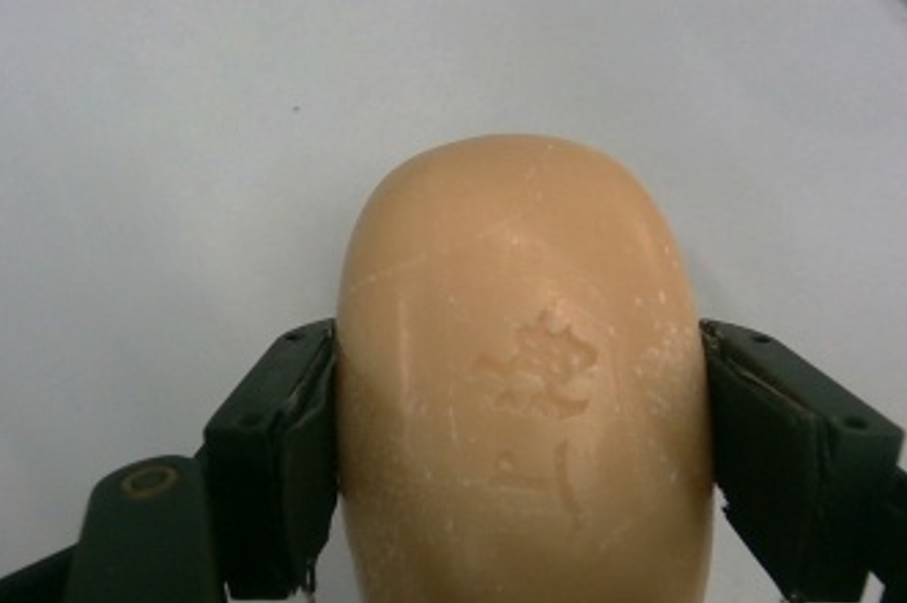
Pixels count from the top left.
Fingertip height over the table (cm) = 4
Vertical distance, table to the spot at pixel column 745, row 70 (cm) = 0
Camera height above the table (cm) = 15
